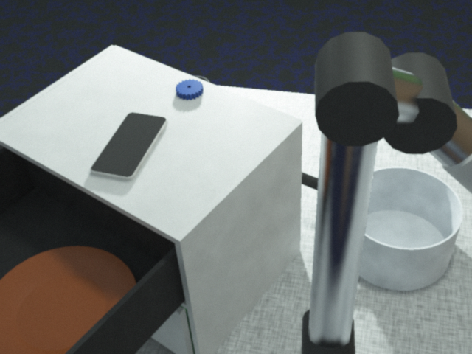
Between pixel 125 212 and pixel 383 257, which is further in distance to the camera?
pixel 383 257

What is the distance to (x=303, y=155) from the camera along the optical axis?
1.408m

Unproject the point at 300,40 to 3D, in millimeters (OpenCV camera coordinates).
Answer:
(303, -642, 3036)

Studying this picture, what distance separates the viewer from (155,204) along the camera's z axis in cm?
88.8

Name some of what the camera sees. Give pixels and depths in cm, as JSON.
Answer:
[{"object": "pot", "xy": [407, 223], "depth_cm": 124.3}, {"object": "gear", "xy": [189, 89], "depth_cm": 106.1}]

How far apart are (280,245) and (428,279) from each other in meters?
0.264

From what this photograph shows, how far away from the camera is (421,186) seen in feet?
3.956

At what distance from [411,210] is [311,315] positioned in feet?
1.705

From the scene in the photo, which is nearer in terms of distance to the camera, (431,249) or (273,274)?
(431,249)

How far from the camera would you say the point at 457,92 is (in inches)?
105.33

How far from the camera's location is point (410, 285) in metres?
1.125

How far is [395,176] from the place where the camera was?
1211 mm

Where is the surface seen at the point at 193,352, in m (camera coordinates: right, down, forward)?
(-0.068, 0.282, 1.043)

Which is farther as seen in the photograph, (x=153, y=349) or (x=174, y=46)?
(x=174, y=46)

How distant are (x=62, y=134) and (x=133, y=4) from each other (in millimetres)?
2529

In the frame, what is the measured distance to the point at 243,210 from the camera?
0.951 metres

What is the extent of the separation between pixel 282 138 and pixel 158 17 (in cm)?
245.6

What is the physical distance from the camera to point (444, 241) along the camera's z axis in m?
1.062
